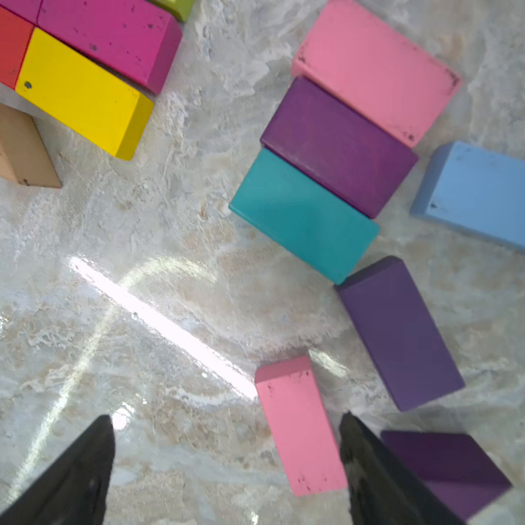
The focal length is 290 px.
You point straight at the purple rectangular block at (446, 460) after moving 10 cm right and 5 cm down.
Aligning the TCP with the matte teal rectangular block at (280, 201) requires a shift to the right.
Along where the gripper points, the separation between its tips and the purple rectangular block at (446, 460) is 2 cm.
The left/right displacement of the pink block at (356, 57) relative to the tool tip is 5 cm right.
Pointing the TCP at the pink block at (356, 57) means moving it in the image up.
